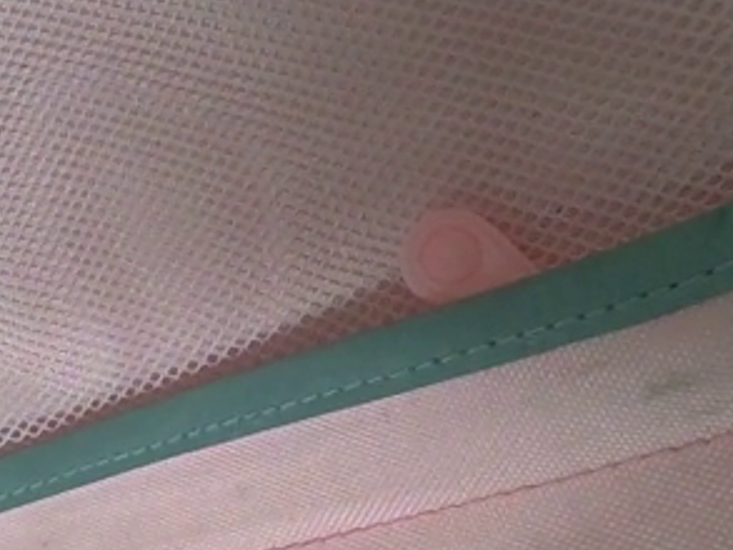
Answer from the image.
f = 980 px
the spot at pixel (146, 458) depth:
152 mm
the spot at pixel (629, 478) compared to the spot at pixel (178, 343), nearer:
The spot at pixel (629, 478)
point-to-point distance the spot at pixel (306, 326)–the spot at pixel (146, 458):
35 mm
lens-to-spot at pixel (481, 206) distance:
134 mm
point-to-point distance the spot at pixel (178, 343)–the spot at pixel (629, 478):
70 mm
